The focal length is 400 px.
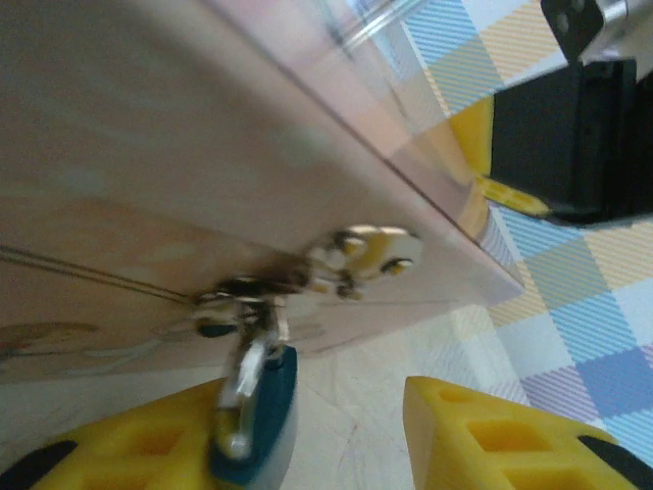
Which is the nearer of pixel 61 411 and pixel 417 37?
pixel 61 411

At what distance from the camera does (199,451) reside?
6.1 centimetres

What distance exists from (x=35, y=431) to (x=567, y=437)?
0.097 metres

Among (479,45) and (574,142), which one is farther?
(479,45)

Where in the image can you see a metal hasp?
(362, 250)

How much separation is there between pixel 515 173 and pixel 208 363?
0.456 ft

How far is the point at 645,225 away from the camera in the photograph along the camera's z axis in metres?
0.559

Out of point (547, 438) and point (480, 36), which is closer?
point (547, 438)

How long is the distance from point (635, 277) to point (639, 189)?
21.39 inches

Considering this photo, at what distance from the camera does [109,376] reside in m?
0.095

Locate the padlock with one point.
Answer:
(260, 412)

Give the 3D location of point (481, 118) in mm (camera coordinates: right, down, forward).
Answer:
(67, -53, 167)

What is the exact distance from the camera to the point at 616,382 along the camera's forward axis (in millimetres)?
586

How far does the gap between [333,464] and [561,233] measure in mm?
588

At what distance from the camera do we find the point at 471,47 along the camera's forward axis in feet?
2.092

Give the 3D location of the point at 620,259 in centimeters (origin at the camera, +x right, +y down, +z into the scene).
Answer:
(43.4, 1.9, 57.3)

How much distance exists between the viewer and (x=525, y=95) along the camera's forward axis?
0.163 meters

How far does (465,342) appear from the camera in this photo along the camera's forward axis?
0.404m

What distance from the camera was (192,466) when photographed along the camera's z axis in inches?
2.29
